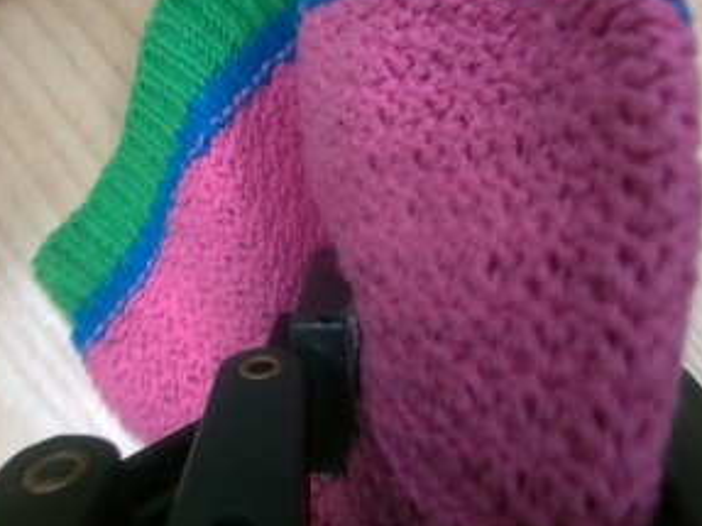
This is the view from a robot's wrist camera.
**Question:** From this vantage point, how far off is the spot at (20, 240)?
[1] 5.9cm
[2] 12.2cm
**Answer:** 2

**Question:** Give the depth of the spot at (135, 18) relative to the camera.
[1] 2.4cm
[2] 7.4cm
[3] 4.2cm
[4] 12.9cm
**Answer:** 4

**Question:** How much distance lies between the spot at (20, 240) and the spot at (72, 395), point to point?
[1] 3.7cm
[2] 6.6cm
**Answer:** 1

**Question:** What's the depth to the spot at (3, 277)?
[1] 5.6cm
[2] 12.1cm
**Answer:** 2

